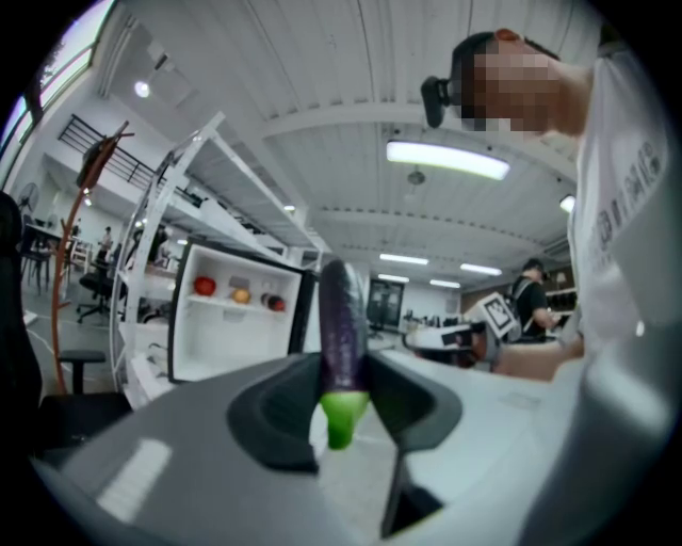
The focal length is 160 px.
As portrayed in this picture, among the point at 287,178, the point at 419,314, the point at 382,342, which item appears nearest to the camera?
the point at 287,178

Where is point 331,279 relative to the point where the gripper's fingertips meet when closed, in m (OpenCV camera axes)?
(-0.016, -0.048, 0.009)

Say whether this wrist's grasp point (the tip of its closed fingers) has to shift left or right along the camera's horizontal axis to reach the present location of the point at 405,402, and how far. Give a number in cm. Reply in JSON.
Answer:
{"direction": "right", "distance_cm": 2.2}

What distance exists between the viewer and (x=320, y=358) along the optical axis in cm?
9.7

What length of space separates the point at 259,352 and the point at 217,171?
118.9cm

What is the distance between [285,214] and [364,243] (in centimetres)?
329.6

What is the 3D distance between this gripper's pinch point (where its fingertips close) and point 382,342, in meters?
5.735

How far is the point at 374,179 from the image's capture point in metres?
2.087

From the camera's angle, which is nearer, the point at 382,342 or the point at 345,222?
the point at 345,222

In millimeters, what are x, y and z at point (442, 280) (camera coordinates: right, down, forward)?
(3866, 339, 5595)

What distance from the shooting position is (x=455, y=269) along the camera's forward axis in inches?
182.39

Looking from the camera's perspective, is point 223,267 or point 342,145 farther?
point 342,145

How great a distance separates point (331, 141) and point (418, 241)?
299.2cm

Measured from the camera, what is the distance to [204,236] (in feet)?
3.372

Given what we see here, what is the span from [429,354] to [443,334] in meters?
0.043

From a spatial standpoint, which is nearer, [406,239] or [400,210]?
[400,210]

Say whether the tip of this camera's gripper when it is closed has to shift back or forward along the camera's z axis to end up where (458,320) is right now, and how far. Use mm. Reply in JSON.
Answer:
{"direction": "forward", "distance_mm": 132}

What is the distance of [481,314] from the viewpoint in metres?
0.201

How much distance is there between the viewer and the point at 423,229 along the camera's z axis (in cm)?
309.3

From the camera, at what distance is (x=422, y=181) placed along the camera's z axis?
57.41 inches

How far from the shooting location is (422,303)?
5.991m

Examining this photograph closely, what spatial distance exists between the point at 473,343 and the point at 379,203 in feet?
9.157

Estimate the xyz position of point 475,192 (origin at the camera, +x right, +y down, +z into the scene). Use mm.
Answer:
(1913, -1145, 1770)

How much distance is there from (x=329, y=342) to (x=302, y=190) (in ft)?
8.984

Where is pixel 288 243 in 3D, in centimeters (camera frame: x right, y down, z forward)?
(-81.4, -43.1, 232.9)

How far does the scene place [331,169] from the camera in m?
2.016

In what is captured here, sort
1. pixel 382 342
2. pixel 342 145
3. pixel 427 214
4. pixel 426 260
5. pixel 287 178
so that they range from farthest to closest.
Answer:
pixel 382 342, pixel 426 260, pixel 427 214, pixel 287 178, pixel 342 145
